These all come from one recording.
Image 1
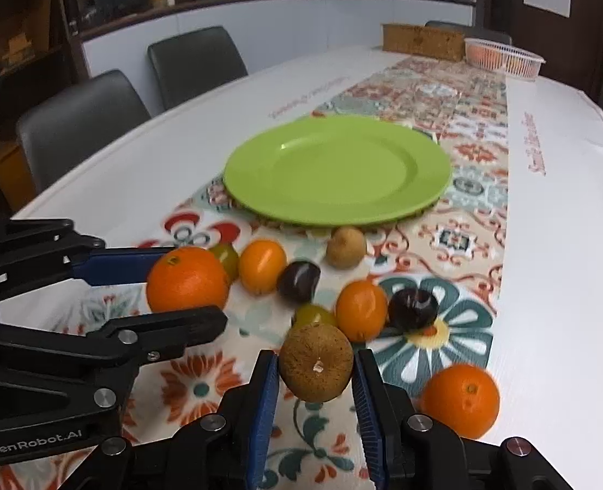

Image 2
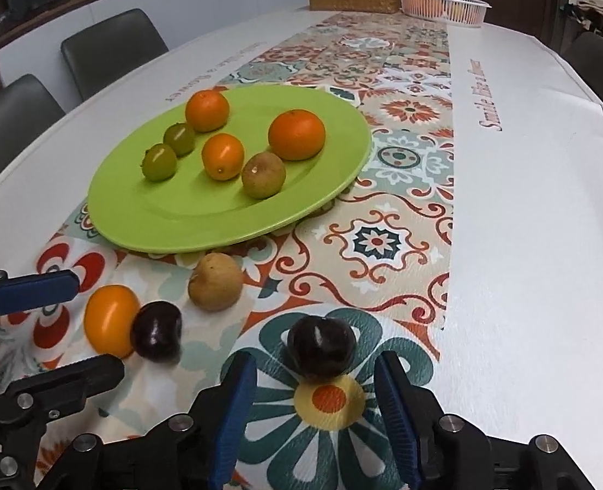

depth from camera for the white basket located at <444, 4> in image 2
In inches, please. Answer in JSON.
{"result_in": 25.6}
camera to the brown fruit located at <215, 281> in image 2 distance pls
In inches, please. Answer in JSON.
{"result_in": 5.9}
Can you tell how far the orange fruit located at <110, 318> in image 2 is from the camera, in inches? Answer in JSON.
{"result_in": 5.4}
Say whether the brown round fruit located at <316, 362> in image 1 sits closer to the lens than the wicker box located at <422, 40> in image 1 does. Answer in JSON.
{"result": true}
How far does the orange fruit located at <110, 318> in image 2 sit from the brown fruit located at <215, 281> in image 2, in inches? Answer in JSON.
{"result_in": 2.2}
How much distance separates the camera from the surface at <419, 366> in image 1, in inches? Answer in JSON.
{"result_in": 6.7}
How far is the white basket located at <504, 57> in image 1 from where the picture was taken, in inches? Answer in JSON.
{"result_in": 28.2}
